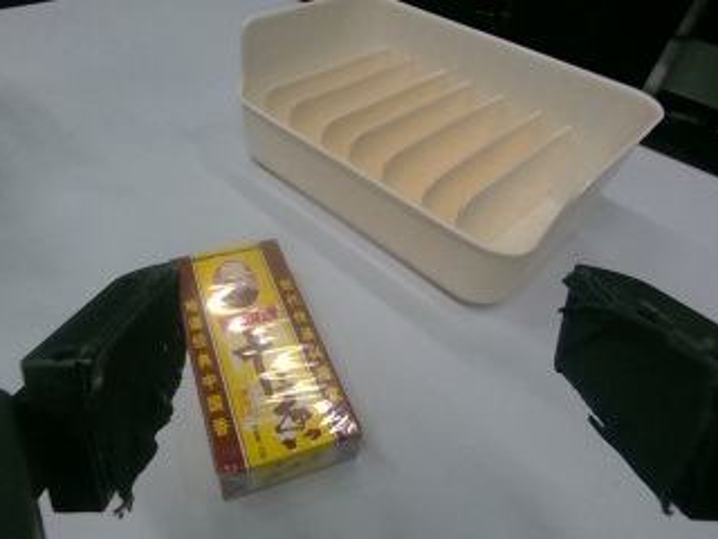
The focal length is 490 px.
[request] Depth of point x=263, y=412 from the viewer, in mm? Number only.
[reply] 194
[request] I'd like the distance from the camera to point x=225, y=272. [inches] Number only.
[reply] 10
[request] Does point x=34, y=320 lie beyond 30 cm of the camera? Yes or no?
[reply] No
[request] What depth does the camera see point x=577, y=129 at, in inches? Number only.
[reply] 13
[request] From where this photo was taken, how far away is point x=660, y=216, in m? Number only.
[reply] 0.37
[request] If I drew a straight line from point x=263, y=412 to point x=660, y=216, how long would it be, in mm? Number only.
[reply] 323
